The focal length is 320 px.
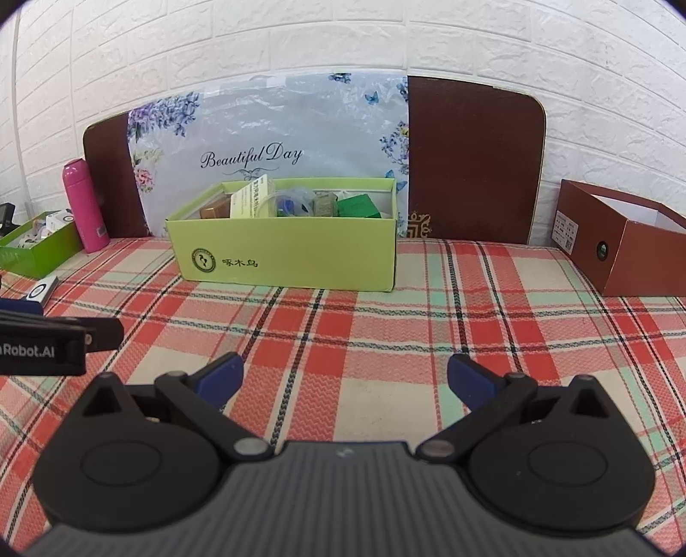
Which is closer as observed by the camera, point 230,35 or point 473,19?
point 473,19

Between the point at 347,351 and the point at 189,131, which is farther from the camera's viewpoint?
the point at 189,131

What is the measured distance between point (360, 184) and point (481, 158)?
7.24 inches

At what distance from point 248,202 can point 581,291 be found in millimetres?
457

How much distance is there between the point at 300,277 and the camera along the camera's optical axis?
0.363 meters

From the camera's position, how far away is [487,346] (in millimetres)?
283

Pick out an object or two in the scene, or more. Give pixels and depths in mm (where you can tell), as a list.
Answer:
- pink bottle (84, 206): 471 mm
- light green cardboard box (283, 253): 348 mm
- brown open box (622, 249)
- darker green tray (39, 249)

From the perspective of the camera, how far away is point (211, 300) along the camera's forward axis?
0.355m

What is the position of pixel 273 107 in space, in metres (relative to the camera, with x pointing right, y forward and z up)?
(-0.102, 0.412, 0.248)

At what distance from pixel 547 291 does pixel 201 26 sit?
2.135 ft

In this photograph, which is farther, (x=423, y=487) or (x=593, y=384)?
(x=593, y=384)

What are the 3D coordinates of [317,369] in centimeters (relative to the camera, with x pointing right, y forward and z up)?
(-2.2, 27.0, -8.0)

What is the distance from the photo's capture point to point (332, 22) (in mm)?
355

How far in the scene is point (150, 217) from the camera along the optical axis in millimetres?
528

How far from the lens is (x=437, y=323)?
1.036 feet

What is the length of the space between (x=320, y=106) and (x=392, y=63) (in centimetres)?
12.5

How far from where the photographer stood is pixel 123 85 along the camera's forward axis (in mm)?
416

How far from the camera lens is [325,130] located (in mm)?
422
